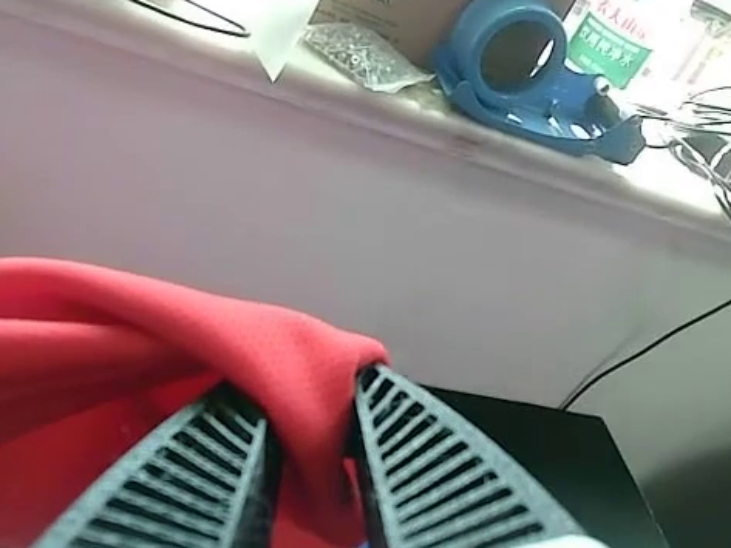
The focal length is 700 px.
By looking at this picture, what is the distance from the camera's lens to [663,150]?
24.25 inches

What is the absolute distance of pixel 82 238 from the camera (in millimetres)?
521

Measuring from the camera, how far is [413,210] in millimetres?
536

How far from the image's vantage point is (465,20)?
0.461 metres

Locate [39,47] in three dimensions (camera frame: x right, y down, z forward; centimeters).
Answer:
(-19.8, -13.8, 41.9)

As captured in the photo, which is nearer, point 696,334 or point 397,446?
point 397,446

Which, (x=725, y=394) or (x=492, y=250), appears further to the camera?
(x=725, y=394)

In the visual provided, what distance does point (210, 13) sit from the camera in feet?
1.426

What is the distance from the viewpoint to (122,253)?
535mm

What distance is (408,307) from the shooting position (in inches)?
23.89

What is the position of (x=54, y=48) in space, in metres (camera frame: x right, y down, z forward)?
(-0.190, -0.138, 0.421)

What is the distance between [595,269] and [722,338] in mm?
177

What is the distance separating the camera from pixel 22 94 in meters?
0.440

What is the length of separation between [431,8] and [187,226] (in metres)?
0.236

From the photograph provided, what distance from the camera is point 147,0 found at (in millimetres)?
417

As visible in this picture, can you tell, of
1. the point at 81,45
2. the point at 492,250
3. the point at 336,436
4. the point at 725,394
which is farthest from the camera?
the point at 725,394

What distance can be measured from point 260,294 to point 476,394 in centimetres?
25.1

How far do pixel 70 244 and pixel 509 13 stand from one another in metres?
0.354

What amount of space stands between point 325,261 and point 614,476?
1.170ft

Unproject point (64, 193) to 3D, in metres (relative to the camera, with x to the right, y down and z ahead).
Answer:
(-0.214, -0.057, 0.493)

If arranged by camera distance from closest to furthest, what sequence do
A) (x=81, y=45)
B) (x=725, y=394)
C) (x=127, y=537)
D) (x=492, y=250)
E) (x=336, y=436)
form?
(x=127, y=537) → (x=336, y=436) → (x=81, y=45) → (x=492, y=250) → (x=725, y=394)

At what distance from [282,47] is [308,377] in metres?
0.345

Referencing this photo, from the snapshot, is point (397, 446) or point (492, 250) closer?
point (397, 446)
